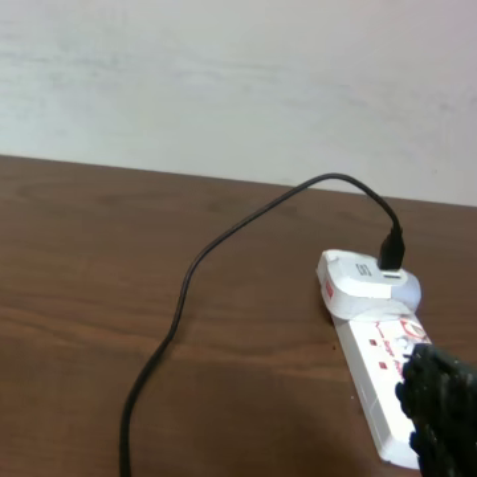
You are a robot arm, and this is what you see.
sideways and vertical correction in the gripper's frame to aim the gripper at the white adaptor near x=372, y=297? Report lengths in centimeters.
14.6 right, then 10.4 down
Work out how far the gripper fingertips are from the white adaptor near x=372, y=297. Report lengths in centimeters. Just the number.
27.1
